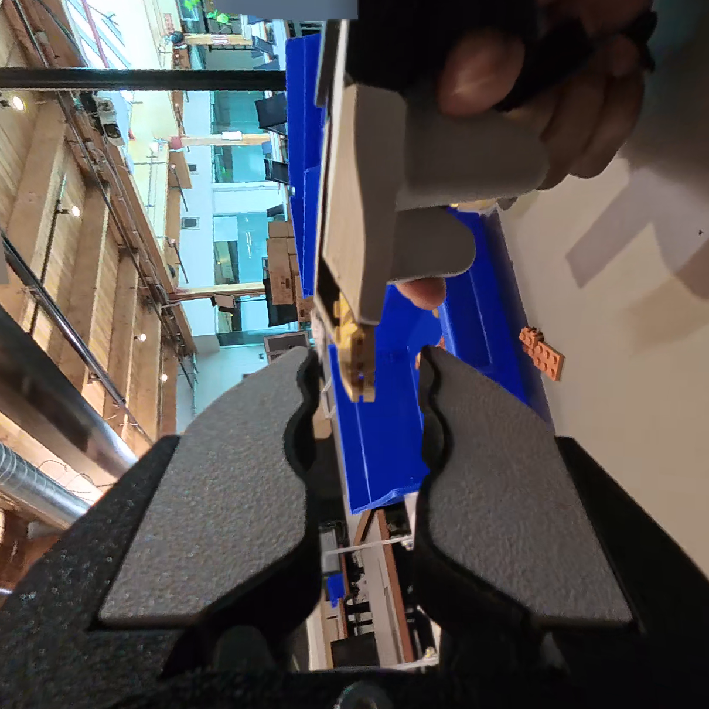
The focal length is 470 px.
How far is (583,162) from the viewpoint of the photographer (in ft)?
0.595

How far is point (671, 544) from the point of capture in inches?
2.68

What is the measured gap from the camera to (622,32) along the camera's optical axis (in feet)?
0.556

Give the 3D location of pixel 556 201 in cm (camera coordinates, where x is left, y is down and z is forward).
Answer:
(-11.3, -8.3, 26.6)

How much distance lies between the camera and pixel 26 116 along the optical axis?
530.3 centimetres

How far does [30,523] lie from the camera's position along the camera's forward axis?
4.115 meters

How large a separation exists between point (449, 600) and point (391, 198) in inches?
3.62

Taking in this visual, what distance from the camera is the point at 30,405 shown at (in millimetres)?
3228

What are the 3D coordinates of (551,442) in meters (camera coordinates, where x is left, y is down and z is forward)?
(-0.039, 0.018, 0.089)

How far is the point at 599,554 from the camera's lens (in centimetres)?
6.7

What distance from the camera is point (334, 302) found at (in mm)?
150

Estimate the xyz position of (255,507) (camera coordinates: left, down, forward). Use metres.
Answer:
(0.016, 0.026, 0.076)

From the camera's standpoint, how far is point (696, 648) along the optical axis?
0.054m
